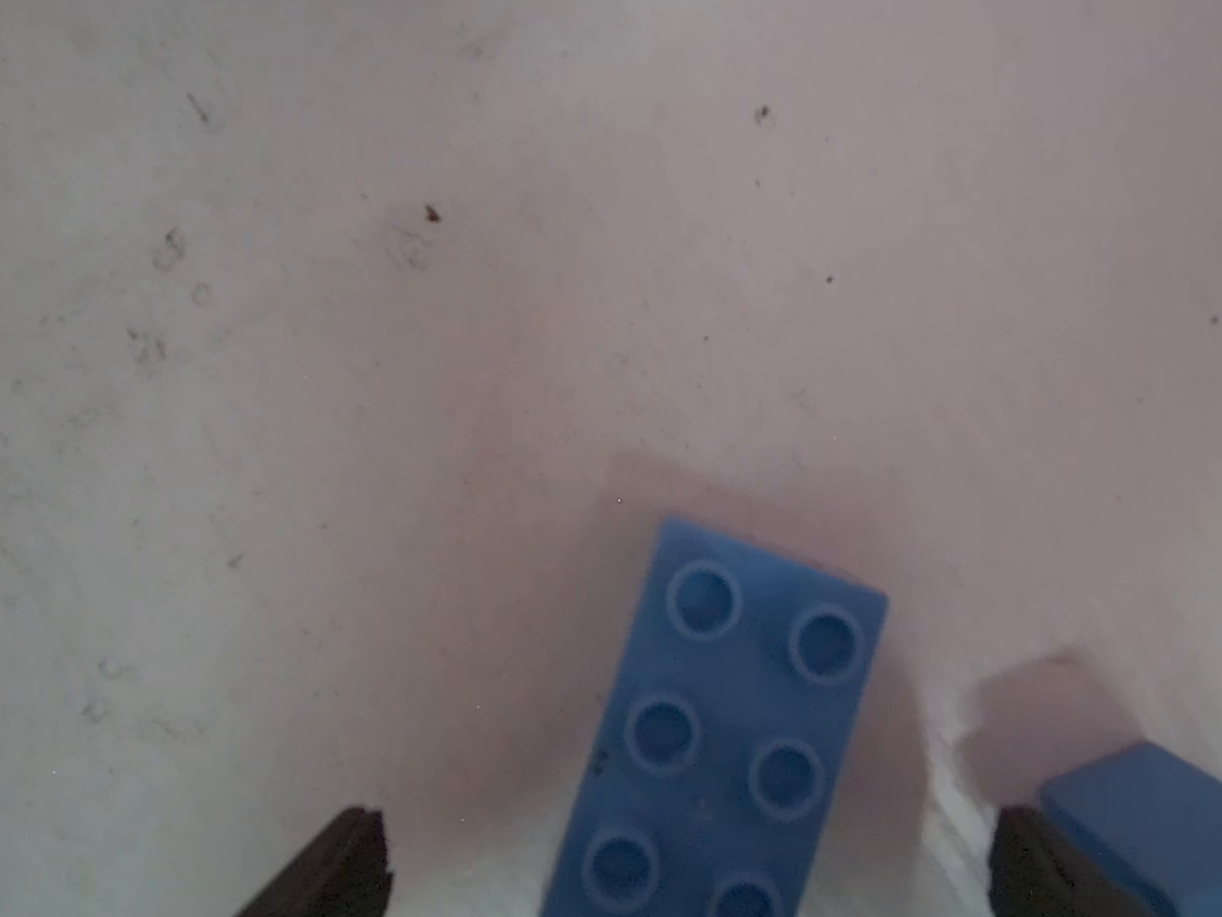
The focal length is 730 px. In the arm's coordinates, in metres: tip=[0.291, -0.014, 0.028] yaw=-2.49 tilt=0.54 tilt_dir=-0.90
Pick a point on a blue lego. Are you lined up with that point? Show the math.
Blue lego: pixel (724, 736)
Where the gripper would land: (669, 848)
Gap right in the image ≈ 0.008 m
Gap up in the image ≈ 0.013 m
Image right, in the arm's axes = (cos(yaw), sin(yaw)) = (cos(-2.49), sin(-2.49)) = (-0.795, -0.606)
Image up, in the arm's axes = (-sin(yaw), cos(yaw)) = (0.606, -0.795)
Move = gap right · image right + gap up · image up = 0.008 · (-0.795, -0.606) + 0.013 · (0.606, -0.795) = (0.002, -0.015) m
New position = tip + move = (0.291, -0.014) + (0.002, -0.015) = (0.293, -0.029) m
Distance to move = √(0.002² + (-0.015)²) = 0.015 m
Lined up (within 0.02 m)? 0.015 < 0.02, so yes
